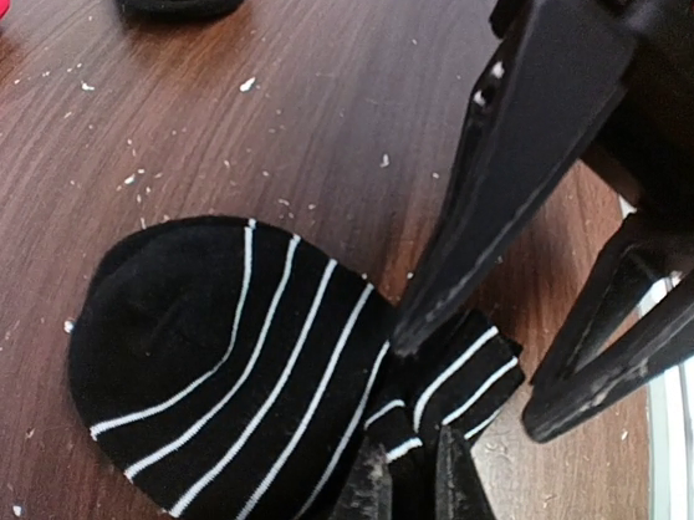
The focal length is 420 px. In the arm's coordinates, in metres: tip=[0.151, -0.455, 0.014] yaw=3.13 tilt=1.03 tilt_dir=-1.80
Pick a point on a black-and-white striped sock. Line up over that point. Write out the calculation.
Black-and-white striped sock: pixel (212, 347)
Where the gripper would land: (413, 448)
Error right in the picture ≈ -0.052 m
Error up in the picture ≈ 0.020 m
Picture right, in the arm's axes = (cos(yaw), sin(yaw)) = (cos(3.13), sin(3.13)) = (-1.000, 0.012)
Picture up, in the arm's axes = (-sin(yaw), cos(yaw)) = (-0.012, -1.000)
Move = error right · picture right + error up · picture up = -0.052 · (-1.000, 0.012) + 0.020 · (-0.012, -1.000) = (0.052, -0.021) m
Goal = tip + move = (0.151, -0.455) + (0.052, -0.021) = (0.203, -0.476) m
Length of the move = √(0.052² + (-0.021)²) = 0.056 m
Already lined up (within 0.02 m)? 0.056 ≥ 0.02, so no
